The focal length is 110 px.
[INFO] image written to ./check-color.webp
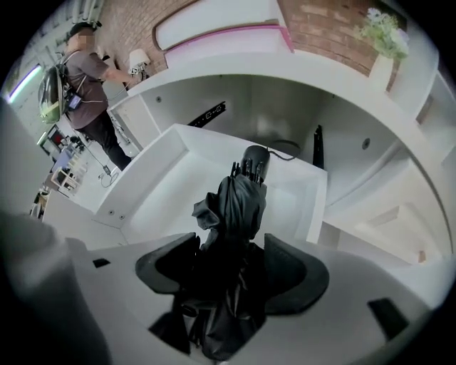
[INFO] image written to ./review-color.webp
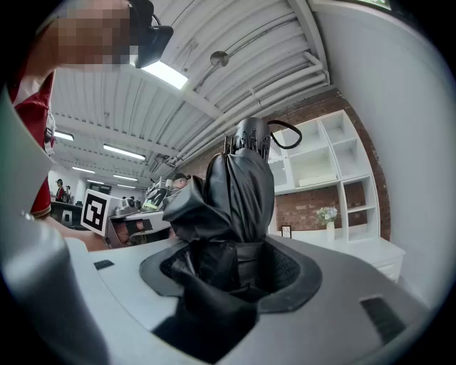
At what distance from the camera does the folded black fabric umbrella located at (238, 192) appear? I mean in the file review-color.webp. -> 9.2 cm
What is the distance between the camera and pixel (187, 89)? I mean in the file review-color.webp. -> 129.7 cm
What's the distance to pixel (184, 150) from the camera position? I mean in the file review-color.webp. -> 242.3 cm
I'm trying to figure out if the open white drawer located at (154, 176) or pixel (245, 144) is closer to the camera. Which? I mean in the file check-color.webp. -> Pixel (245, 144)
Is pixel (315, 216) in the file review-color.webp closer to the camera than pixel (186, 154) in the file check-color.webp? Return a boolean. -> False
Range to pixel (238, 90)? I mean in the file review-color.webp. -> 149.1 cm
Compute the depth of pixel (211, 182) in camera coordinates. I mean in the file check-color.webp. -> 22.5 cm
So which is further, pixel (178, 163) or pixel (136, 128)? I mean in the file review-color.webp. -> Pixel (178, 163)
